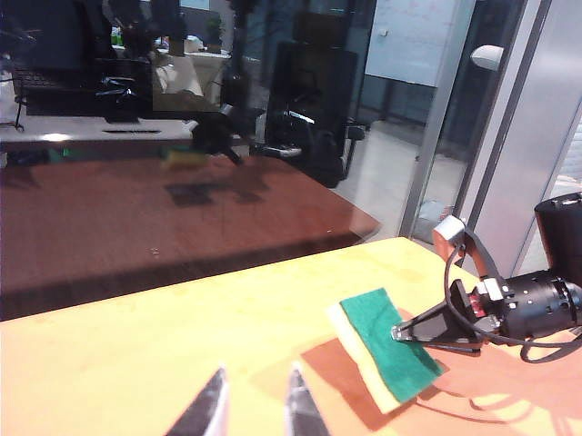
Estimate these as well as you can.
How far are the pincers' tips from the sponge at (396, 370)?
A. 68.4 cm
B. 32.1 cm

B

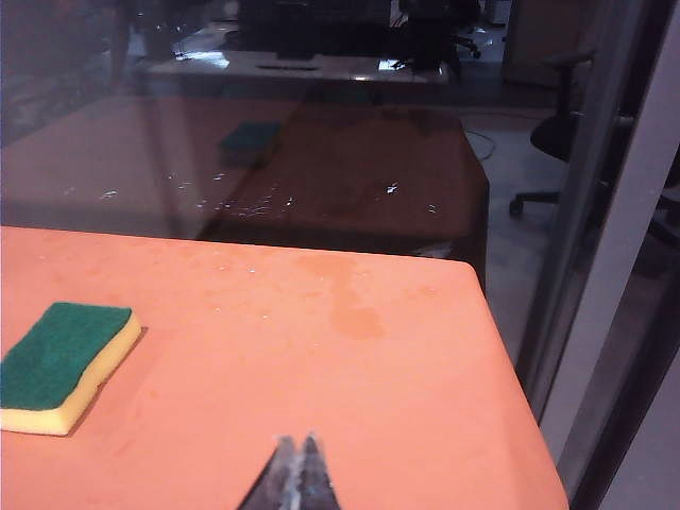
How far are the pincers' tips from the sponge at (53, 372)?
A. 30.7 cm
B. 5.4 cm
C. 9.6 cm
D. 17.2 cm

A

